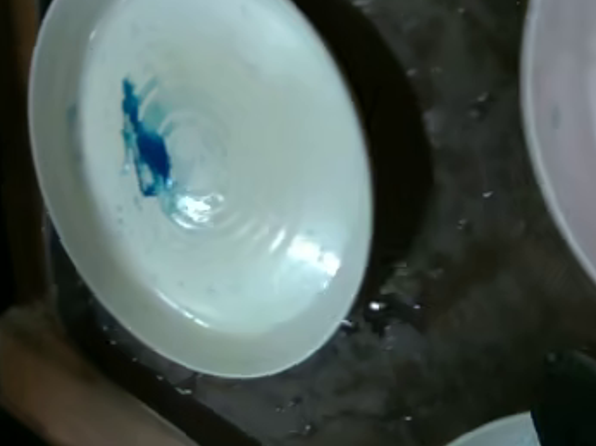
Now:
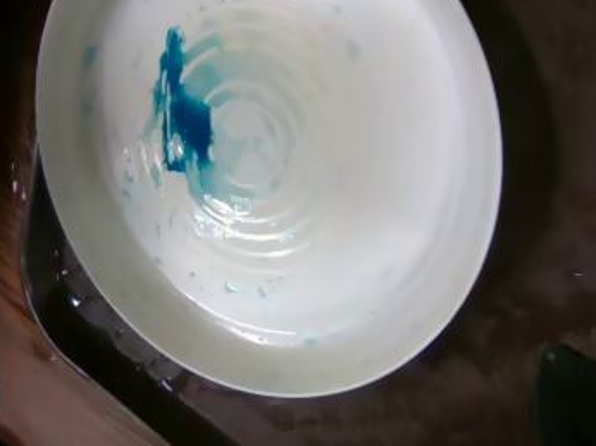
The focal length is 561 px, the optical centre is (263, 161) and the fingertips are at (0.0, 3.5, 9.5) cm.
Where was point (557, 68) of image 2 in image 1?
[408, 51]
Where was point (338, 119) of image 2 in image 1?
[255, 128]
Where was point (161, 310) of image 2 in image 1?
[160, 319]
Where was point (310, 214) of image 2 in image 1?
[254, 213]
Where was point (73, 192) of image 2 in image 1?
[78, 228]
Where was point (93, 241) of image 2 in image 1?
[100, 267]
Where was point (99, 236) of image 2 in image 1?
[105, 263]
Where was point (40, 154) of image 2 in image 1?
[45, 200]
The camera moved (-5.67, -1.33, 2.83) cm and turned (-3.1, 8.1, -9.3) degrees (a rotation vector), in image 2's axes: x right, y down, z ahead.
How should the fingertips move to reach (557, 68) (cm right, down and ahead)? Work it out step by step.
Match in image 1: (408, 51)
Lens distortion: small
With the camera's turn undone = (408, 51) rotated by (3.1, -8.1, 9.3) degrees = (345, 41)
Shift in x = 345 - 557 = -212 px
Pixels from centre = 345 - 263 = 82 px
Depth = (focal length · move right - pixels from centre · move ahead) / shift = (561 · (-5.67) - 82 · 2.83) / (-212) = (-3180.87 - 232.06) / (-212) = -3412.93 / (-212) = 16.1 cm
Right of the camera = (x - centre x) · depth / focal length = (557 - 263) · 16.1 / 561 = 8.4 cm
Down from the camera = (y - centre y) · depth / focal length = (68 - 161) · 16.1 / 561 = -2.7 cm
Offset = (right, down, depth) - fingertips = (8.4, -2.7, 16.1) - (0.0, 3.5, 9.5) = (8.4, -6.2, 6.6) cm
Would the fingertips close on that exact spot? no
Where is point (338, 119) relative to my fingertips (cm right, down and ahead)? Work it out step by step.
Match in image 1: (255, 128)
Lens distortion: small
With the camera's turn undone = (255, 128) rotated by (3.1, -8.1, 9.3) degrees = (183, 90)
Shift in x = 183 - 338 = -155 px
Pixels from centre = 183 - 263 = -80 px
Depth = (focal length · move right - pixels from centre · move ahead) / shift = (561 · (-5.67) - (-80) · 2.83) / (-155) = (-3180.87 - (-226.4)) / (-155) = -2954.47 / (-155) = 19.1 cm
Right of the camera = (x - centre x) · depth / focal length = (338 - 263) · 19.1 / 561 = 2.6 cm
Down from the camera = (y - centre y) · depth / focal length = (119 - 161) · 19.1 / 561 = -1.4 cm
Offset = (right, down, depth) - fingertips = (2.6, -1.4, 19.1) - (0.0, 3.5, 9.5) = (2.6, -4.9, 9.6) cm
Would the fingertips close on that exact spot? no
